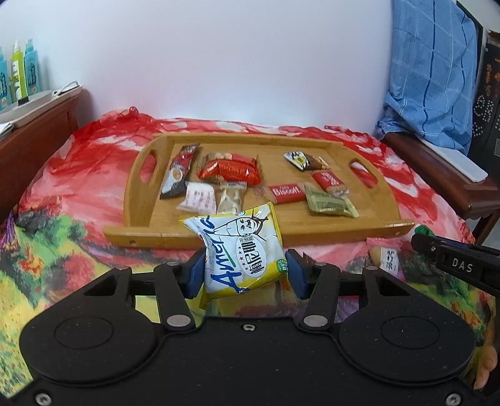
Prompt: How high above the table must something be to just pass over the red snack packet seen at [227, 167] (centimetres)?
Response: 5.2

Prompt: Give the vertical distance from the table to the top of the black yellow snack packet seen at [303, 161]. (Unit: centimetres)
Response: 3.4

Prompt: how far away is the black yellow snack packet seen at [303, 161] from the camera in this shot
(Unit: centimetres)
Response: 36.3

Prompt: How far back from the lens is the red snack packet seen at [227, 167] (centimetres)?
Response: 29.8

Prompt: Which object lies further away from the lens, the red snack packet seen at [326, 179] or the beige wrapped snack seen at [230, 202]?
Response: red snack packet

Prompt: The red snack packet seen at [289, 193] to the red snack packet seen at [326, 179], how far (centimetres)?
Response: 7.7

